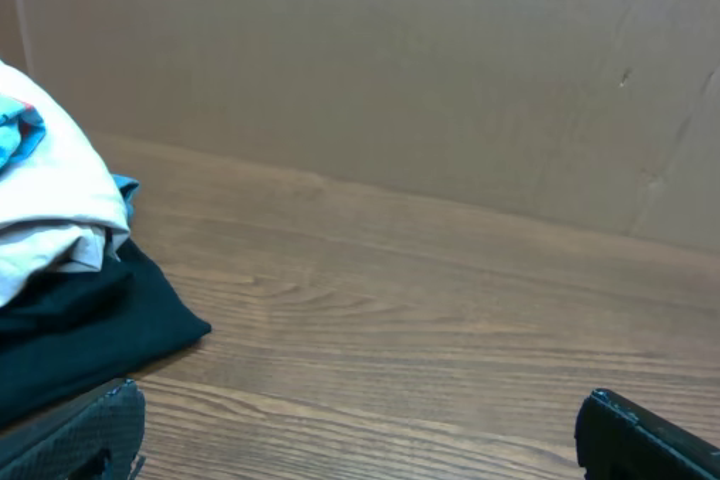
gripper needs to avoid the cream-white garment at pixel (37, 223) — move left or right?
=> right
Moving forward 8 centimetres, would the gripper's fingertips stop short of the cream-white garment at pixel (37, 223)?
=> yes
